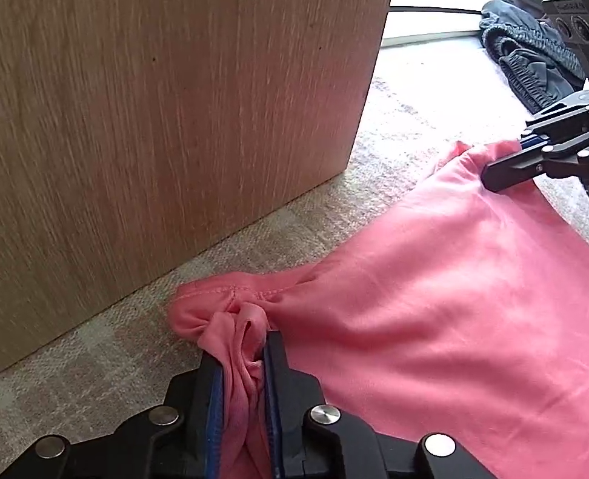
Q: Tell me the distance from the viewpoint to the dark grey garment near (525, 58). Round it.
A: 36 cm
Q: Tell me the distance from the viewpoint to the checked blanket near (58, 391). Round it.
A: 10 cm
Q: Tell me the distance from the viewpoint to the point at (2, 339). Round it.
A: 9 cm
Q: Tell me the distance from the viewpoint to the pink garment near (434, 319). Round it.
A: 15 cm
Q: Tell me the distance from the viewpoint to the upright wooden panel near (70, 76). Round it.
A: 6 cm
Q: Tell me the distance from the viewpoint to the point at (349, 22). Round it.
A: 13 cm
